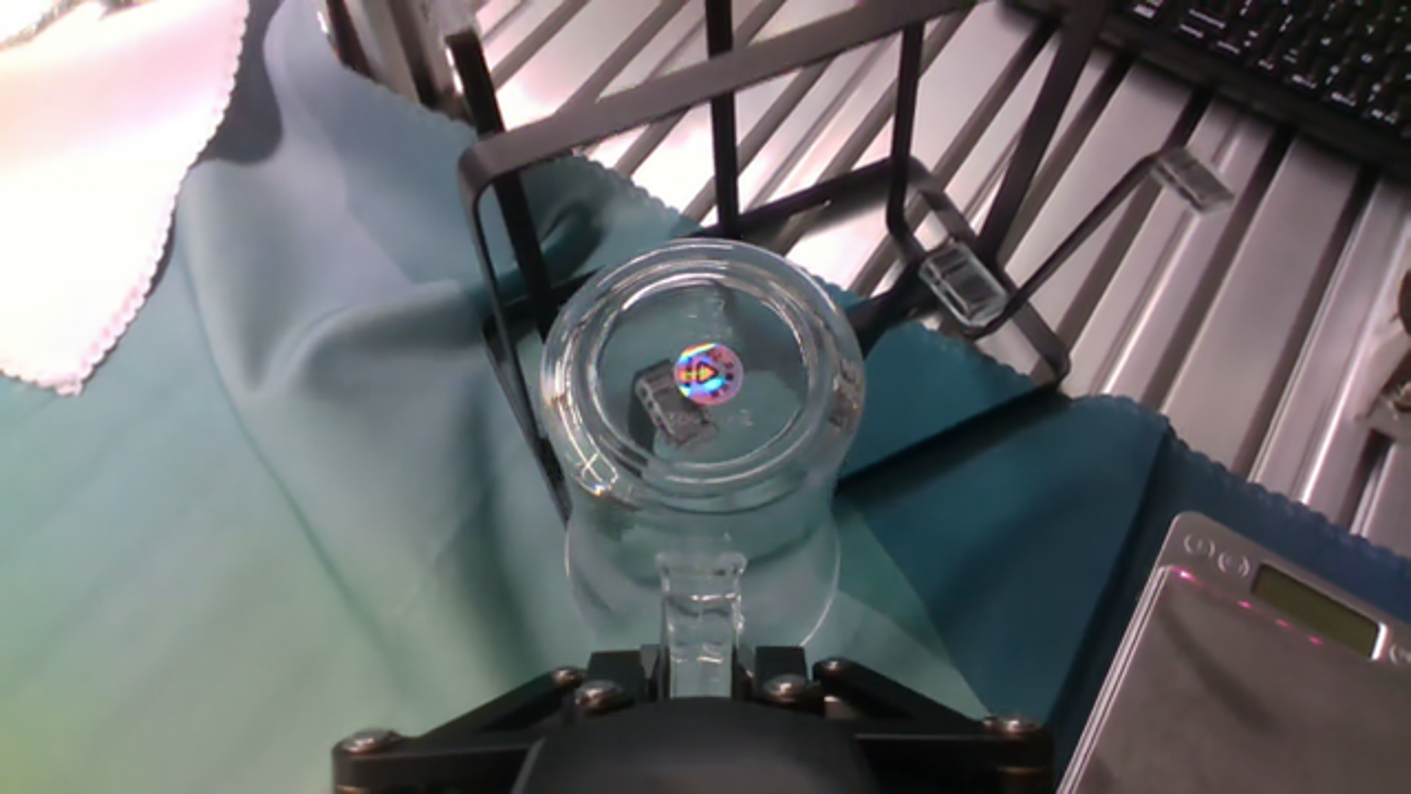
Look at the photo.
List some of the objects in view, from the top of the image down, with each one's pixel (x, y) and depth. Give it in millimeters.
1. white cloth: [102, 122], 428 mm
2. black metal rack: [499, 159], 229 mm
3. teal cloth: [922, 384], 388 mm
4. teal cloth: [300, 503], 338 mm
5. teal cloth: [1030, 545], 352 mm
6. silver digital scale: [1237, 667], 328 mm

